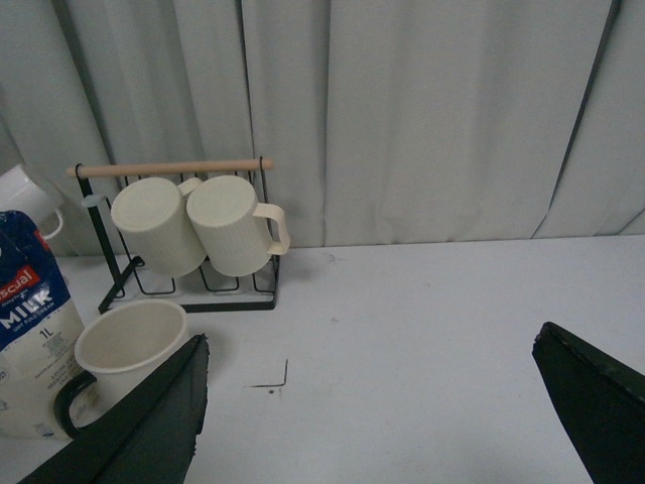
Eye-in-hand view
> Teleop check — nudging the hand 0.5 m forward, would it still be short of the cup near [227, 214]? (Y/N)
N
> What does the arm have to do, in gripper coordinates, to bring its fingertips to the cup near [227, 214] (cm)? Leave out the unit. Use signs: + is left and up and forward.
+10.8, -10.8, +29.8
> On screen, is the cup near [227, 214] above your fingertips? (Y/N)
Y
